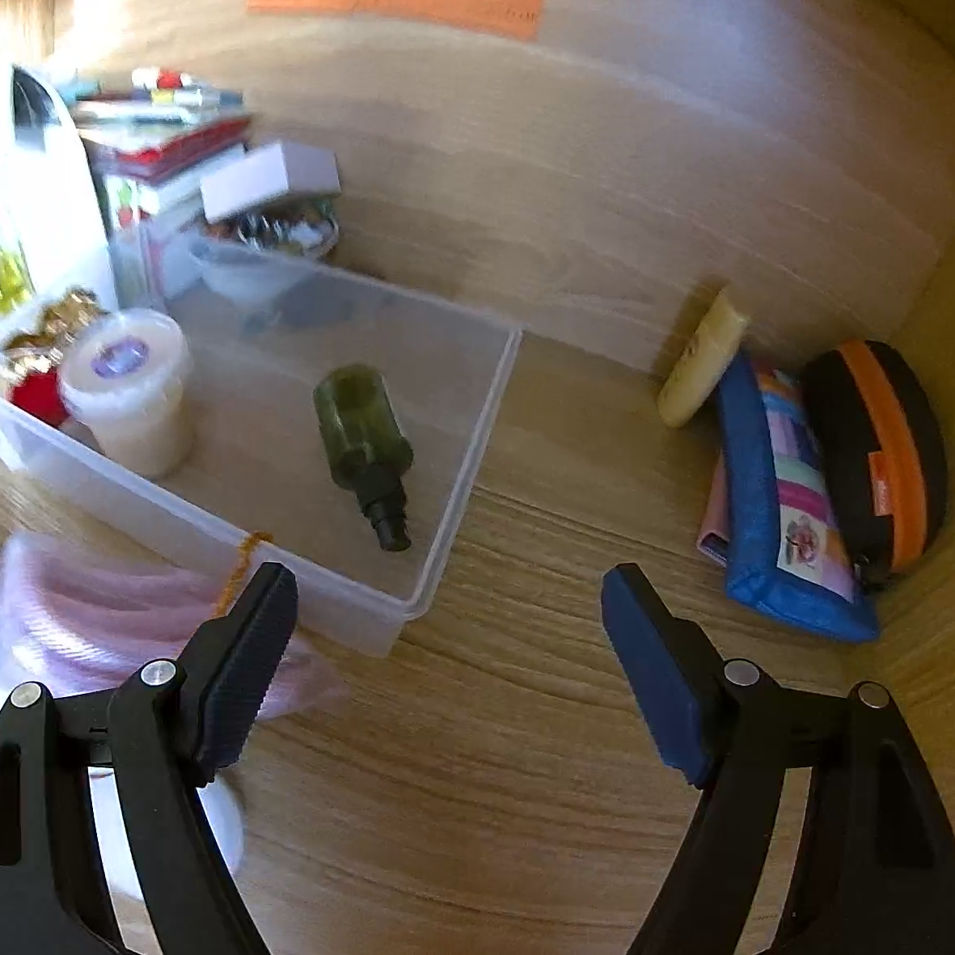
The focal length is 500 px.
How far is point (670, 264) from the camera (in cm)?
29.5
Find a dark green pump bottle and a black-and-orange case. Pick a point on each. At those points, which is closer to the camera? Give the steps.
Dark green pump bottle: at (366, 445), depth ≈ 22.0 cm
Black-and-orange case: at (869, 413), depth ≈ 19.9 cm
Compare the depths: 19.9 < 22.0
Closer: black-and-orange case
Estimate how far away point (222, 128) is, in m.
0.266
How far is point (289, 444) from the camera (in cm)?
26.0
